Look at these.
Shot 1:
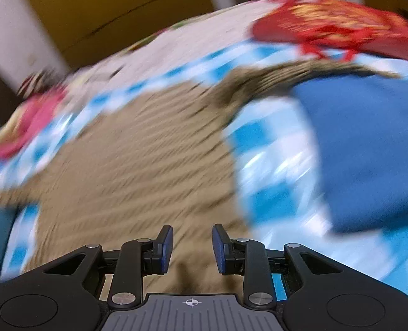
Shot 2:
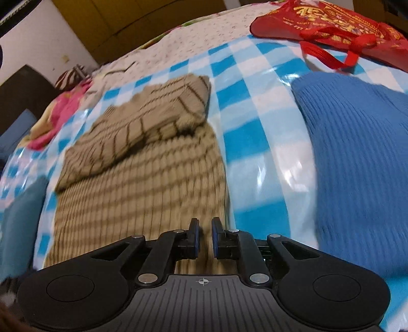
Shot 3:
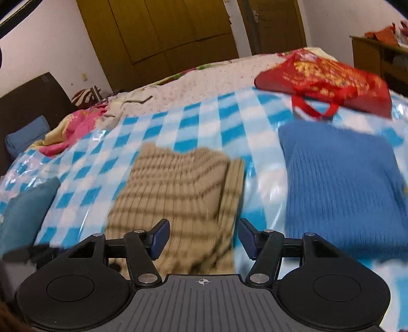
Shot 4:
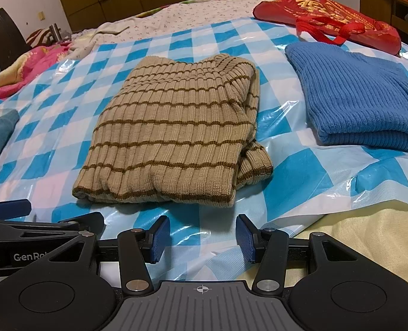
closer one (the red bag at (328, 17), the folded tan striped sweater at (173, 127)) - The folded tan striped sweater
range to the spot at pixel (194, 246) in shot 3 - 190 millimetres
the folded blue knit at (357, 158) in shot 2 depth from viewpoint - 117 millimetres
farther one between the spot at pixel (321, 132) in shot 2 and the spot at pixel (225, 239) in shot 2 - The spot at pixel (321, 132) in shot 2
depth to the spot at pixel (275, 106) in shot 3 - 395 millimetres
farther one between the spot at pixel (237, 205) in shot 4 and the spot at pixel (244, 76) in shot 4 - The spot at pixel (244, 76) in shot 4
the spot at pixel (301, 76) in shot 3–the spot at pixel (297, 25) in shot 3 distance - 2639 millimetres
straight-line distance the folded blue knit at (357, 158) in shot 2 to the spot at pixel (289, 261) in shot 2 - 116 millimetres
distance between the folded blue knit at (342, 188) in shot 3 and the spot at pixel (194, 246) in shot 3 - 175 millimetres
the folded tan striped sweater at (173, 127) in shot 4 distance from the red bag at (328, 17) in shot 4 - 542 millimetres
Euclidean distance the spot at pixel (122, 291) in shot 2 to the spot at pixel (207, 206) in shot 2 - 140 millimetres
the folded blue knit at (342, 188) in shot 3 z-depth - 170 millimetres
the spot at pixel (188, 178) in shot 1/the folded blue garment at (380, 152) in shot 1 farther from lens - The spot at pixel (188, 178) in shot 1
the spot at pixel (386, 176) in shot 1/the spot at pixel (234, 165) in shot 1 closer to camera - The spot at pixel (386, 176) in shot 1
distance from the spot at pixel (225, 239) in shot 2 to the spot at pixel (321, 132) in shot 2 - 139 millimetres
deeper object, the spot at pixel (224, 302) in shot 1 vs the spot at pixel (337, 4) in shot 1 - The spot at pixel (337, 4) in shot 1
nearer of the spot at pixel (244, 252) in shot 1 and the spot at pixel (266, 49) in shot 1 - The spot at pixel (244, 252) in shot 1
